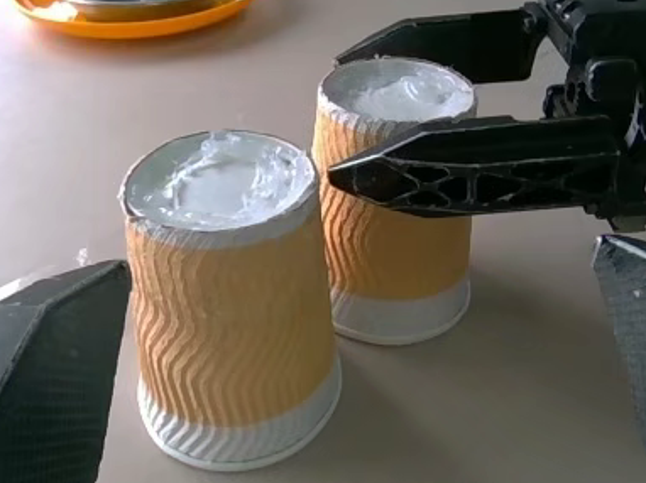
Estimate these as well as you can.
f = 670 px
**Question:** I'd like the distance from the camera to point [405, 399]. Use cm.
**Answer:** The camera is 23.5 centimetres from point [405, 399].

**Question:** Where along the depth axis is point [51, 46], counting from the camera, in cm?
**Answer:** It's 48.0 centimetres away.

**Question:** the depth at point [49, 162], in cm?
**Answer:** Its depth is about 35.7 centimetres.

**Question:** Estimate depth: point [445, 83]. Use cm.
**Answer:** It's about 22.3 centimetres away.

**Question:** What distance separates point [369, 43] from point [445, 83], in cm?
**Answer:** Roughly 4.8 centimetres.

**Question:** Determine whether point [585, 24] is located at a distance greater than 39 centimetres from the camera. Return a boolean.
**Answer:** false

